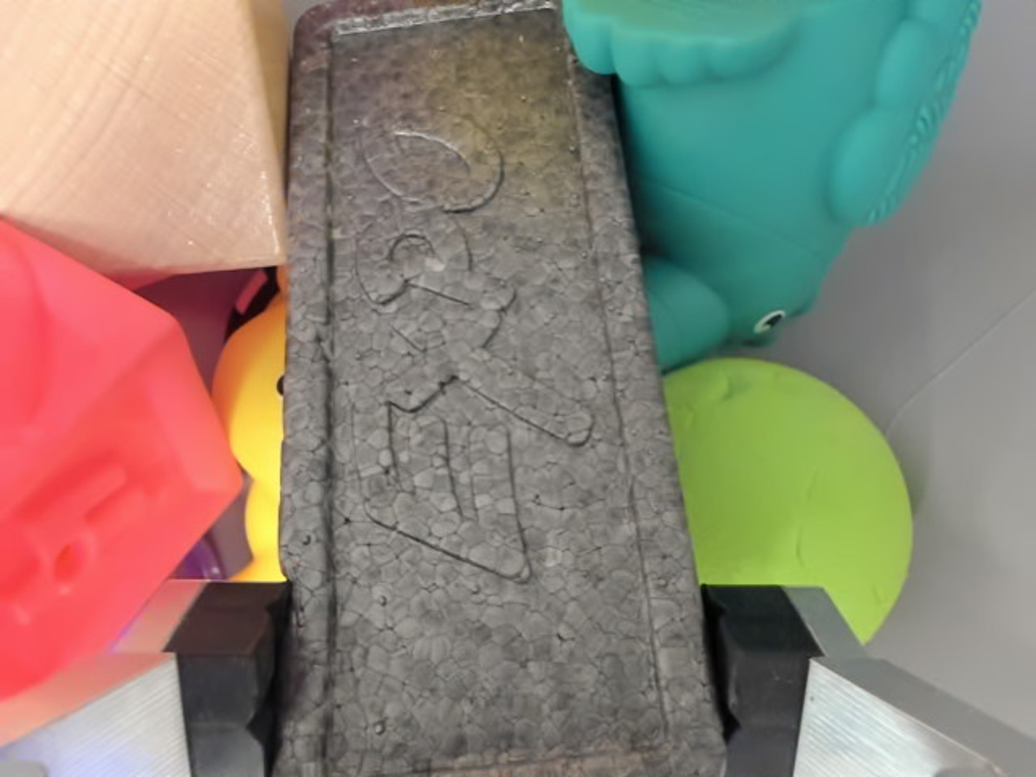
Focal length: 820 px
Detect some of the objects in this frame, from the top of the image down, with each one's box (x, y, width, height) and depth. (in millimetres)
- teal rubber toy: [563, 0, 420, 371]; 118 mm
- light wooden block: [0, 0, 288, 283]; 123 mm
- red plastic toy block: [0, 222, 241, 476]; 120 mm
- yellow rubber duck: [214, 269, 73, 312]; 142 mm
- lime green ball: [665, 359, 246, 282]; 129 mm
- purple plastic object: [173, 537, 54, 44]; 175 mm

